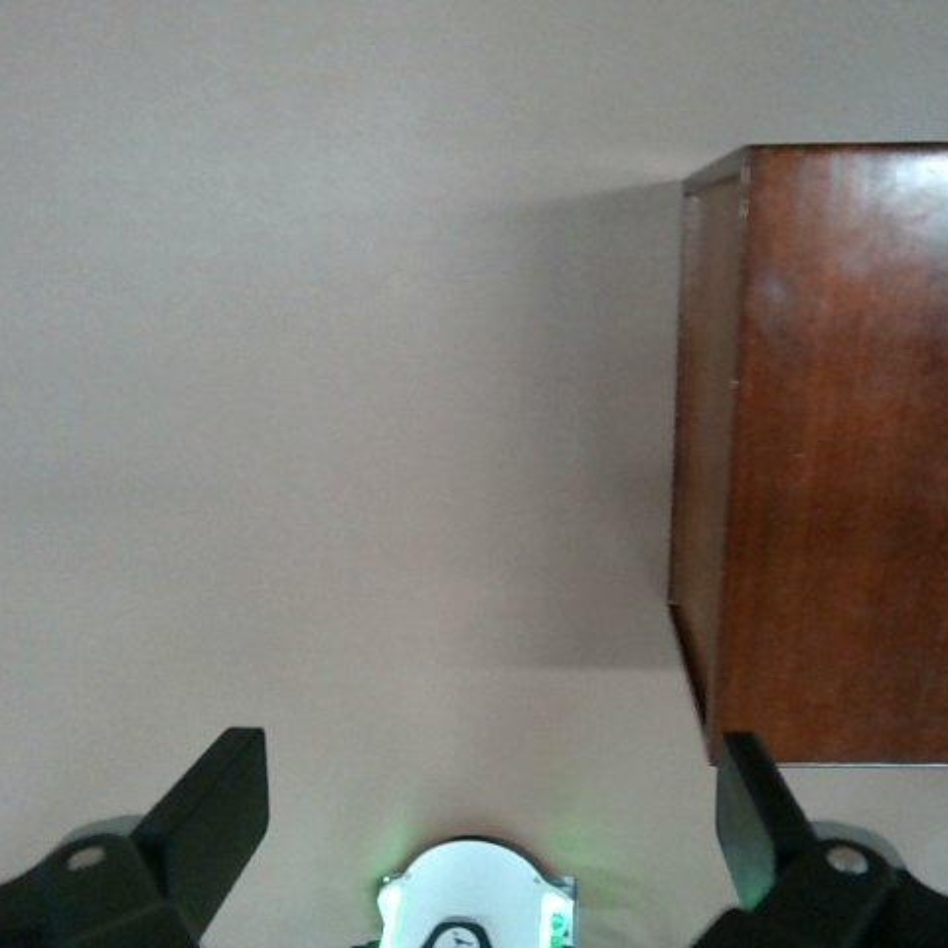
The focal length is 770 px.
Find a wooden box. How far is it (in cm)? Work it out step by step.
Position in the image: (917, 557)
Opposite edges: (917, 145), (917, 761)
Size in the image = 761 - 145 = 616 px
Physical size ~ 34.0 cm
Depth = focal length * physical size / size in the image = 770 * 34.0 / 616 = 42.5 cm
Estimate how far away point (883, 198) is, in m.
0.362
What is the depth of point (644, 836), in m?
0.731
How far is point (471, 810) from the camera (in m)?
0.731
